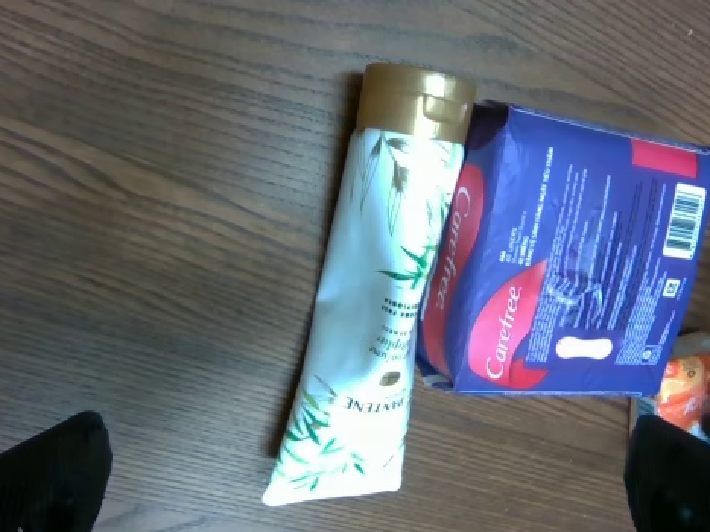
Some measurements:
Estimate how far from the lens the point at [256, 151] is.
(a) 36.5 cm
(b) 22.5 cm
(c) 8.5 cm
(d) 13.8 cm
(b)
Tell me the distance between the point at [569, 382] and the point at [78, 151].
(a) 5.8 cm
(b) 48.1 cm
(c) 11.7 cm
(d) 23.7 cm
(d)
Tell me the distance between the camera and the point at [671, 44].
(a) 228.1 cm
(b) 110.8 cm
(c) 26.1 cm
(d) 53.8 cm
(c)
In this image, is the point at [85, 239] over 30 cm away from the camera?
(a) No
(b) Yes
(a)
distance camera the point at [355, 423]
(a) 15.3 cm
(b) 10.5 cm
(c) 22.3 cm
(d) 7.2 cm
(c)
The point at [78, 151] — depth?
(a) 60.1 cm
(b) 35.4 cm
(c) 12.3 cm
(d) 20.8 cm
(d)
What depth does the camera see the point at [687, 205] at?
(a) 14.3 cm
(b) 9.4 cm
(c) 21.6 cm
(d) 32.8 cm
(c)
